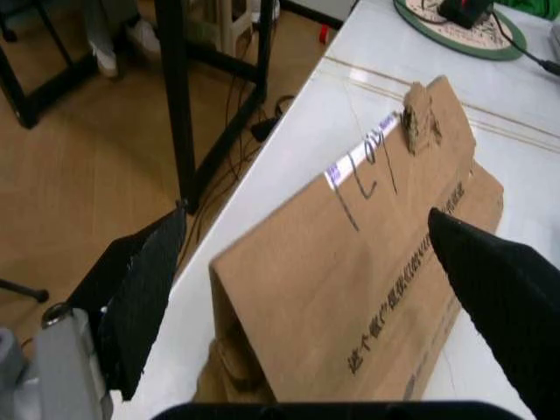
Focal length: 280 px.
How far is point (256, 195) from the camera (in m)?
0.22
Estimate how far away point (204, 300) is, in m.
0.17
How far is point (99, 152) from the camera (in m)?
1.30
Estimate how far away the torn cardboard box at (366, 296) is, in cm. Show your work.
Real size ~ 10.2 cm
Endpoints: (288, 200), (430, 373)
Apparent size = sqrt((430 - 288)**2 + (373 - 200)**2) = 224 px
Depth = focal length * real size / apparent size = 280 * 10.2 / 224 = 12.8 cm
